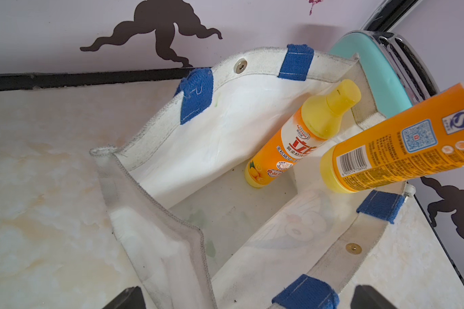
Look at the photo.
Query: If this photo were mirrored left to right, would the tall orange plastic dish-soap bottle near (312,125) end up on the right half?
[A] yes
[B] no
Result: [B]
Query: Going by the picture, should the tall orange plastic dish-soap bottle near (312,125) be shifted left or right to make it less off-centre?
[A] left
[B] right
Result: [A]
